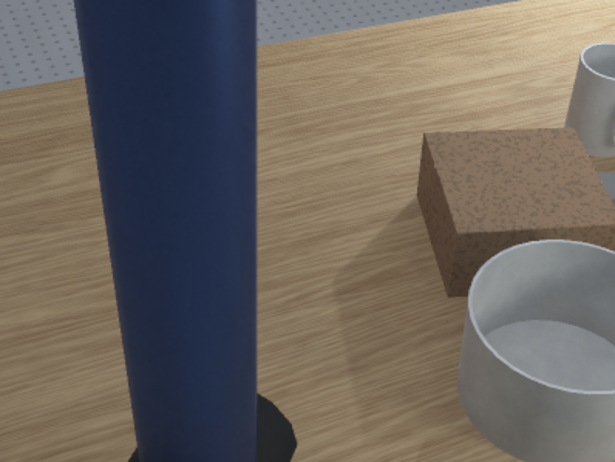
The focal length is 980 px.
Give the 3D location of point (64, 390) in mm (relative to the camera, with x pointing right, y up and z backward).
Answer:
(-194, -128, -804)

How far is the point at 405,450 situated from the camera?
0.757 meters

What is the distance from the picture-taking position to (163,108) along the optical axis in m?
0.385

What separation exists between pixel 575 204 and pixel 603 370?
0.154 m

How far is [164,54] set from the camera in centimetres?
37.0

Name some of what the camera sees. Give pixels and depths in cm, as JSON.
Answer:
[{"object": "pot", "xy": [595, 345], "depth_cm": 83.9}, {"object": "mug", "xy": [609, 99], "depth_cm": 101.4}]

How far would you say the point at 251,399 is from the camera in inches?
20.96

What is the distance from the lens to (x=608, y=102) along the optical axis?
1.017m

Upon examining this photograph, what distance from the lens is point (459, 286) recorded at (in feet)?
2.887

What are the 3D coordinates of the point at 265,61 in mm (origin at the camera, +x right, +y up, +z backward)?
(-48, 200, -1192)

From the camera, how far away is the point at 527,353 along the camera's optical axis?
83.1cm

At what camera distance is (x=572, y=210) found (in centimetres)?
86.4

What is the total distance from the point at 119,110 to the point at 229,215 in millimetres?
68
